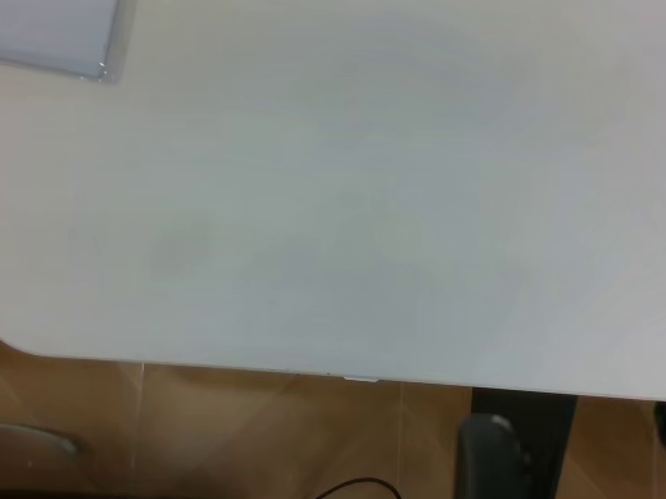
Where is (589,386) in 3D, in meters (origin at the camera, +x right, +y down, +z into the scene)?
(0.134, 0.072, 0.414)

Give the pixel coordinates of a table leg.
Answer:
(547, 436)

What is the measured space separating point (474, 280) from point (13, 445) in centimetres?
68.6

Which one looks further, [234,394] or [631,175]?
[234,394]

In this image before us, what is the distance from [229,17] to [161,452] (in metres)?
0.633

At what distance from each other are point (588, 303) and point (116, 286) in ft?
0.805

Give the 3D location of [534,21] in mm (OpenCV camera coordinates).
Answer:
(110, -126, 437)

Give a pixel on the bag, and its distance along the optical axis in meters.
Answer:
[21,0], 0.407 meters

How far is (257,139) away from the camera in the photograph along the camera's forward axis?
0.411 metres

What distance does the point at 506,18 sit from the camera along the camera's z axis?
43.5 cm

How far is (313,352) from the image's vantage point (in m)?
0.401

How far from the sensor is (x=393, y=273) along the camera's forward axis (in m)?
0.409

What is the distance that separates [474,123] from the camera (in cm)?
42.5

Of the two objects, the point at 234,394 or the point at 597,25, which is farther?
the point at 234,394

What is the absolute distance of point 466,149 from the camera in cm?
42.2

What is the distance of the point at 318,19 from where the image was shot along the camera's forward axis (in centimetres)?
42.4

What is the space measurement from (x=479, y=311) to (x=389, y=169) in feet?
0.289

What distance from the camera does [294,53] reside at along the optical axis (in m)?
0.420
